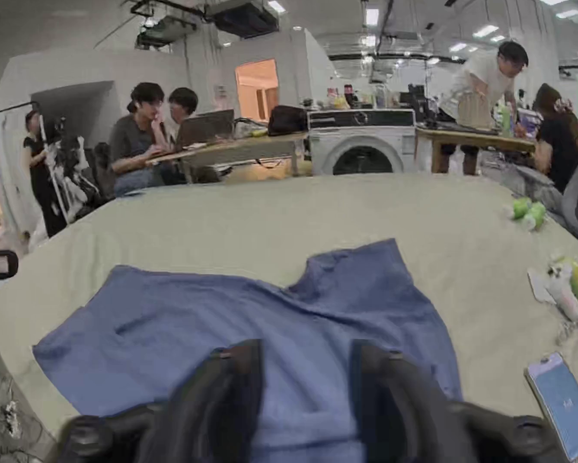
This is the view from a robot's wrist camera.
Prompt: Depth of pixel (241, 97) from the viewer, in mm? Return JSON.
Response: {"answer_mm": 5897}

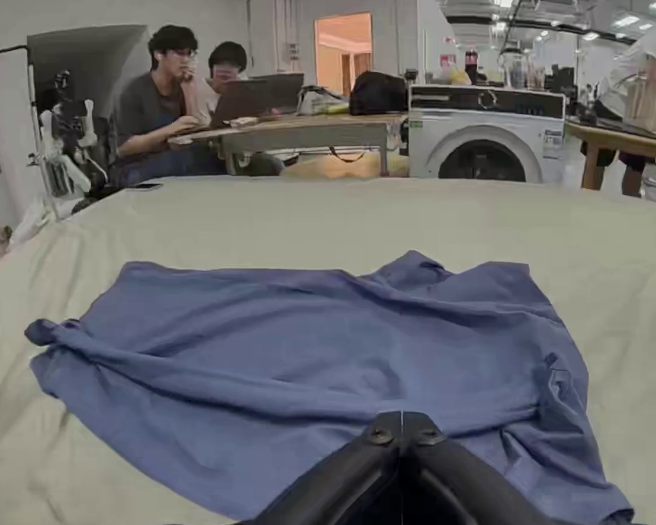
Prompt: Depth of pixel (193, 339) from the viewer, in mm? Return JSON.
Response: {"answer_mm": 371}

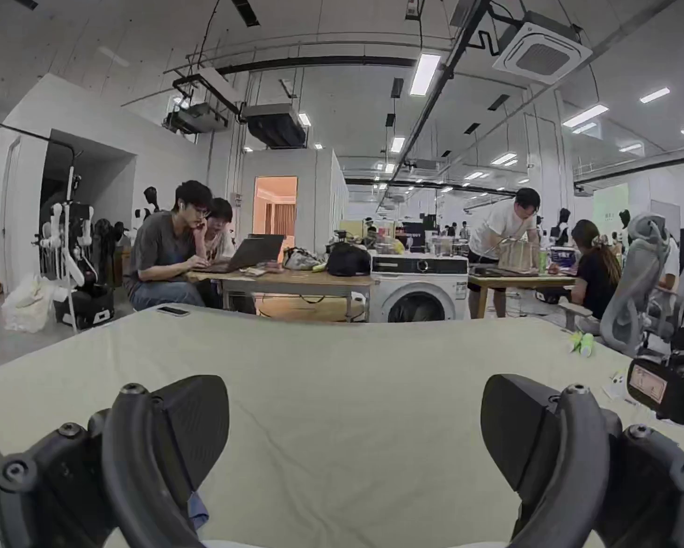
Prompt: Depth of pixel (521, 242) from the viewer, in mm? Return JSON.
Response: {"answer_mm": 1420}

